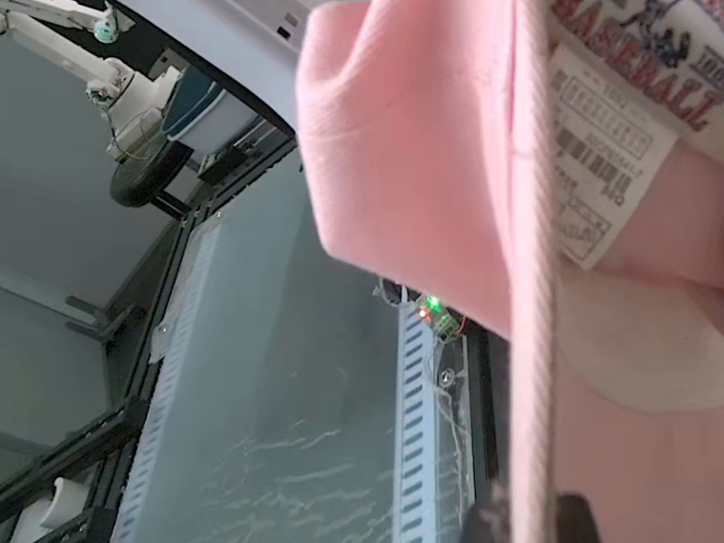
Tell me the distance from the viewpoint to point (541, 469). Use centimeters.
7 cm
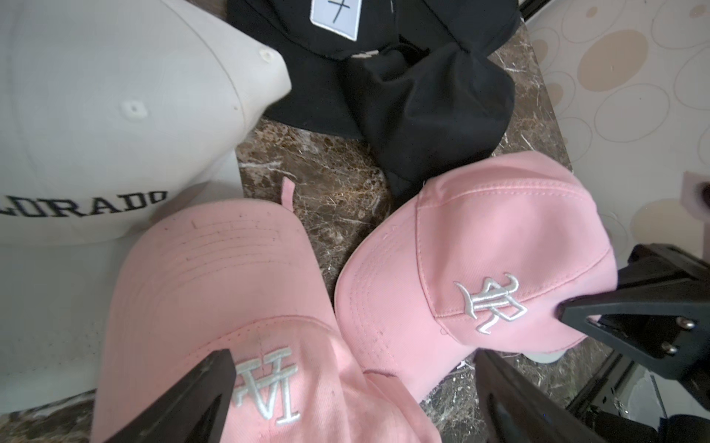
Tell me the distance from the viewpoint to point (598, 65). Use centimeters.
54 cm
